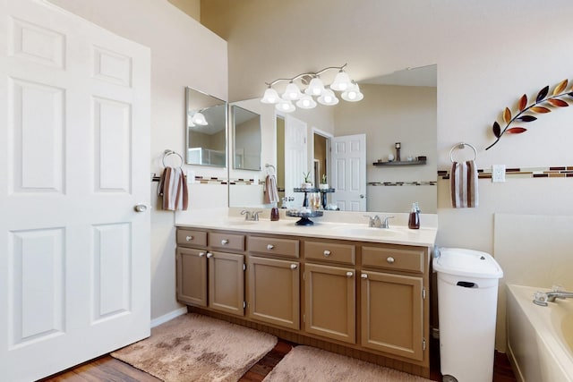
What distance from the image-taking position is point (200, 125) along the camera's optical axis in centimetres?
270

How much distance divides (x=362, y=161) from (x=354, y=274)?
3.18ft

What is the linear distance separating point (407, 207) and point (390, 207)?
0.12 m

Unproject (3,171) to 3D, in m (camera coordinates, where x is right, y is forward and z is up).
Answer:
(-1.45, 1.48, 0.10)

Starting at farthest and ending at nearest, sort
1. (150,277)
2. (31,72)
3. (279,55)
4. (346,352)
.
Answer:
(279,55) → (150,277) → (346,352) → (31,72)

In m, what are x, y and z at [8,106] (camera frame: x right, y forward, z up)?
(-1.43, 1.49, 0.43)

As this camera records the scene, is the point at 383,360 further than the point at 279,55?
No

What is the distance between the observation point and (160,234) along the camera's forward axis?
2.37 meters

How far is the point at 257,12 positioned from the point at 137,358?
3.04 meters

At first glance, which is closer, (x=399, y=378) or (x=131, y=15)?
(x=399, y=378)

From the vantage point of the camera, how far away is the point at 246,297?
2.14 m

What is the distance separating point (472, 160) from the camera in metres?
1.93

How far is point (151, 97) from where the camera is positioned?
7.57 feet

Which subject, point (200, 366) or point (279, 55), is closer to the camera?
point (200, 366)

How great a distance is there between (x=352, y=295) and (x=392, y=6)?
2.10 m

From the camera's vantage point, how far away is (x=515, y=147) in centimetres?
184

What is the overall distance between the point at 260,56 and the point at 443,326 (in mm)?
2636

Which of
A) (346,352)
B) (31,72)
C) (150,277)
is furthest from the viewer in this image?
(150,277)

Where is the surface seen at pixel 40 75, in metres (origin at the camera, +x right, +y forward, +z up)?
(-1.35, 1.59, 0.64)

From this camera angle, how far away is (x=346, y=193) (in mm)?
2406

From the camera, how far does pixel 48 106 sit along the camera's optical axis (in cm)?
162

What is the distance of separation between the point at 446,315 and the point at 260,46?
2.67 metres

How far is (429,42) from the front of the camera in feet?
6.81
